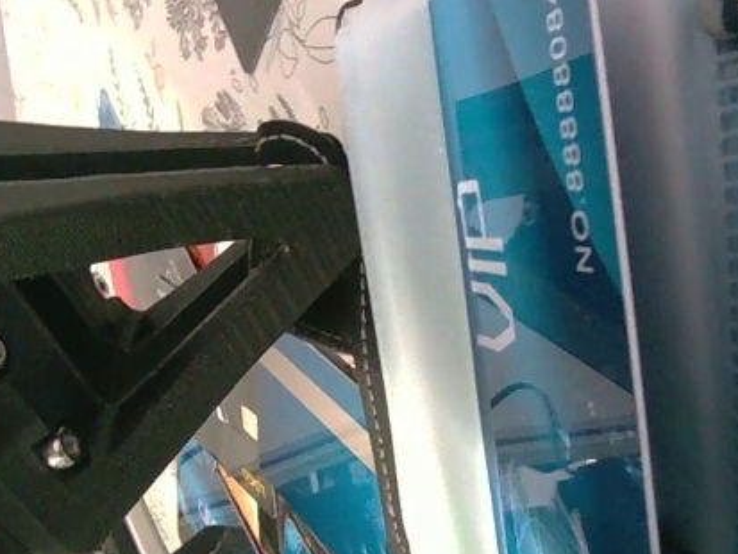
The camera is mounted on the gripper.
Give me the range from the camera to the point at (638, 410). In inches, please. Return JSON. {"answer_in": 2.8}
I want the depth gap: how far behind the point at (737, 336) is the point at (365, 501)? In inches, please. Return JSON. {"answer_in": 3.4}
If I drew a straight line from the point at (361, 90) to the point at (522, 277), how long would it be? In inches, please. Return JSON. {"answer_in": 1.6}
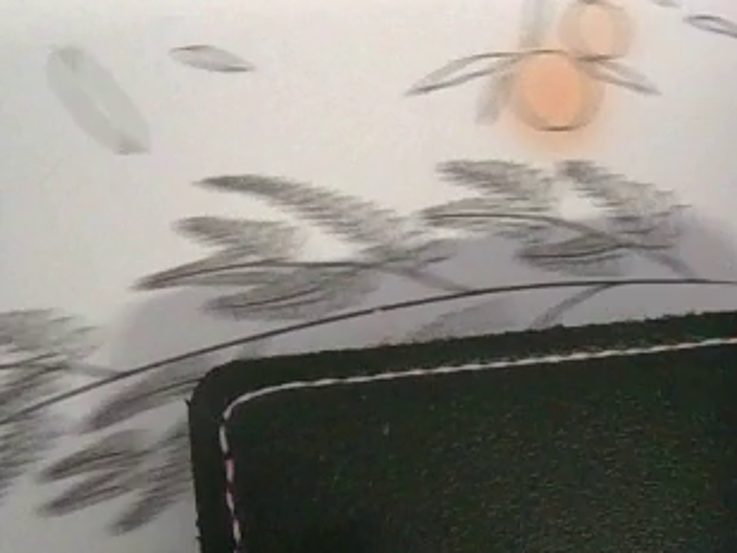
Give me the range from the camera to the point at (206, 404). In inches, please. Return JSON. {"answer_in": 4.0}
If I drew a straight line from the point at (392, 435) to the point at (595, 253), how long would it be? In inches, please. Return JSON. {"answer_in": 1.7}
